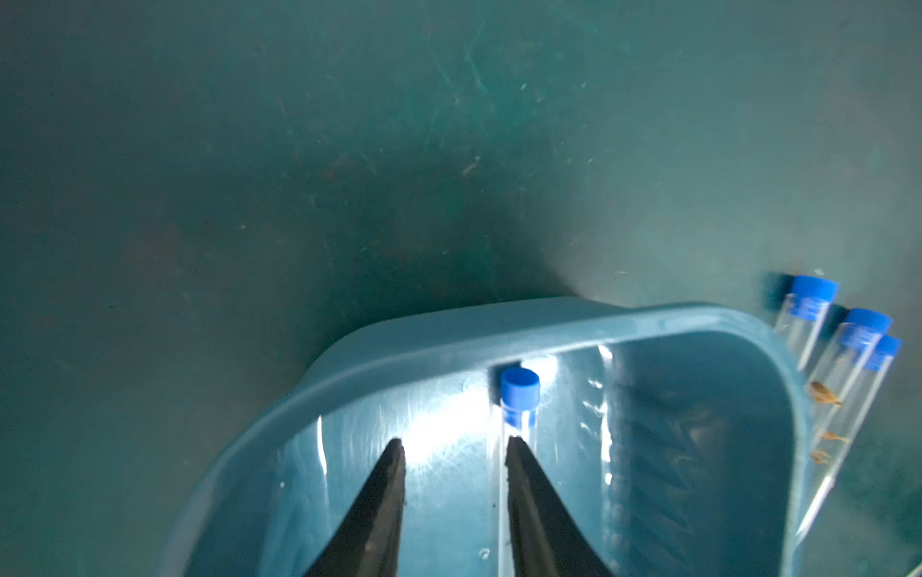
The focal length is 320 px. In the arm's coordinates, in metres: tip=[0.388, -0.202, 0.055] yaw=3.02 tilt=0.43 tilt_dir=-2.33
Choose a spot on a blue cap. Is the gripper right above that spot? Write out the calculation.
Blue cap: pixel (520, 383)
Going straight down, the gripper lands at: (433, 402)
Offset right in the picture ≈ 0.031 m
Offset up in the picture ≈ 0.009 m
Picture right, in the arm's axes = (cos(yaw), sin(yaw)) = (cos(3.02), sin(3.02)) = (-0.993, 0.121)
Picture up, in the arm's axes = (-sin(yaw), cos(yaw)) = (-0.121, -0.993)
Move = offset right × picture right + offset up × picture up = 0.031 × (-0.993, 0.121) + 0.009 × (-0.121, -0.993) = (-0.032, -0.005) m
Goal = tip + move = (0.388, -0.202) + (-0.032, -0.005) = (0.356, -0.207) m
Distance to move = √((-0.032)² + (-0.005)²) = 0.032 m
Lined up (within 0.02 m)? 0.032 ≥ 0.02, so no
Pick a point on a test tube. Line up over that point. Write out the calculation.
Test tube: pixel (811, 295)
Going straight down, the gripper lands at: (433, 402)
Offset right in the picture ≈ 0.196 m
Offset up in the picture ≈ 0.032 m
Picture right, in the arm's axes = (cos(yaw), sin(yaw)) = (cos(3.02), sin(3.02)) = (-0.993, 0.121)
Picture up, in the arm's axes = (-sin(yaw), cos(yaw)) = (-0.121, -0.993)
Move = offset right × picture right + offset up × picture up = 0.196 × (-0.993, 0.121) + 0.032 × (-0.121, -0.993) = (-0.198, -0.008) m
Goal = tip + move = (0.388, -0.202) + (-0.198, -0.008) = (0.190, -0.210) m
Distance to move = √((-0.198)² + (-0.008)²) = 0.198 m
Lined up to begin with (within 0.02 m)? 0.198 ≥ 0.02, so no
